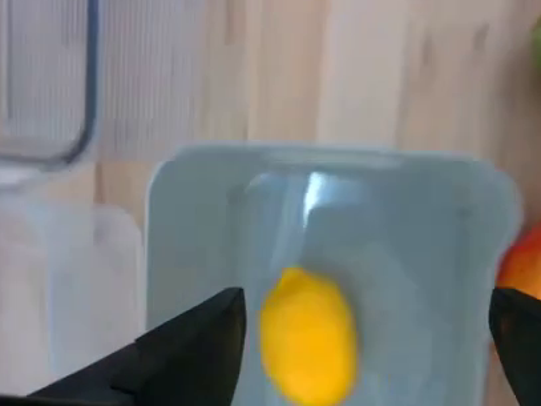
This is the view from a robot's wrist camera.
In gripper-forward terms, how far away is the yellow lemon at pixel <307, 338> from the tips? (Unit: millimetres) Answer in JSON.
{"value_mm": 77}

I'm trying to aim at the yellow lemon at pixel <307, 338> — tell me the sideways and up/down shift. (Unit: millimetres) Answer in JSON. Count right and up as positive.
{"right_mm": -20, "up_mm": -60}

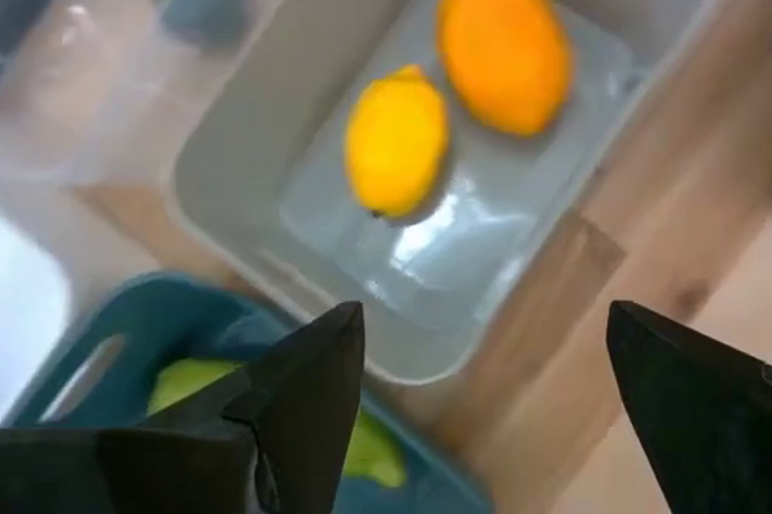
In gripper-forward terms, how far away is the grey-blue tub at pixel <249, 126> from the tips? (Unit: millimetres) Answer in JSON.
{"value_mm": 128}

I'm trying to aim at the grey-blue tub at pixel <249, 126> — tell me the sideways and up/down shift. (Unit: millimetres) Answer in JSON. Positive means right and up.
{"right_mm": -95, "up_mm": 27}

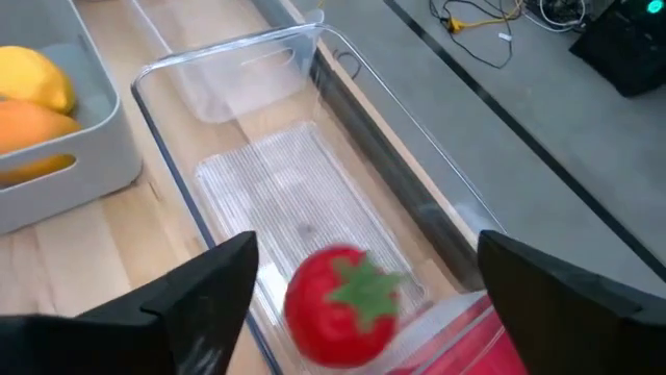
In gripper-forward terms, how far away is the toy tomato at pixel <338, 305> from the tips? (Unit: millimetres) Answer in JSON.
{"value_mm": 67}

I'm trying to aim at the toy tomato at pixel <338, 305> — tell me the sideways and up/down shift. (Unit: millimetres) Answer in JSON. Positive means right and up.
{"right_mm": -9, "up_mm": -79}

